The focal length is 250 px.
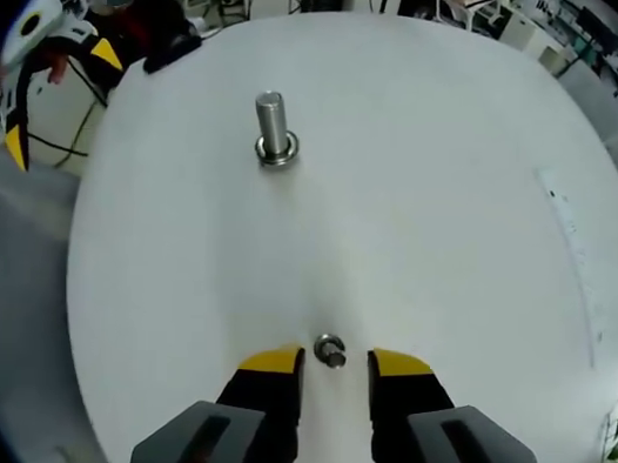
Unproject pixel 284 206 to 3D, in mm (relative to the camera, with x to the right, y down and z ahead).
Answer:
(-19, -20, 194)

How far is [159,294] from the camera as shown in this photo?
0.550ft

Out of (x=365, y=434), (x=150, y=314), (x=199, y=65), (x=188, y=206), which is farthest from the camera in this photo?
(x=199, y=65)

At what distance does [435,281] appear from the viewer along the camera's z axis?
0.559 ft

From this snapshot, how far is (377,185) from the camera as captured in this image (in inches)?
7.90

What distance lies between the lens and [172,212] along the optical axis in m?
0.194

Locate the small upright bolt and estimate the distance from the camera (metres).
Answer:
[329, 351], 0.148 metres

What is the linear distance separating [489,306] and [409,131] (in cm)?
18.4

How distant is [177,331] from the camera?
0.157m

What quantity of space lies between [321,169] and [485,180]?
17.0 centimetres

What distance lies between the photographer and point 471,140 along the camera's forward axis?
22.7 cm

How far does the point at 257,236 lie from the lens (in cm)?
18.5

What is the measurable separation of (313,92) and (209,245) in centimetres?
19.4

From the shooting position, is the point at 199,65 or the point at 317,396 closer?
the point at 317,396

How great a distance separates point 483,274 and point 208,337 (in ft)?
0.734

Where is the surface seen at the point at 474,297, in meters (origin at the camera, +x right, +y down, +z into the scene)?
(0.133, 0.053, 0.164)

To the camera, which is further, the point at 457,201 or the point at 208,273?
the point at 457,201

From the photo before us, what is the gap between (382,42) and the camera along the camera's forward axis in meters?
0.306
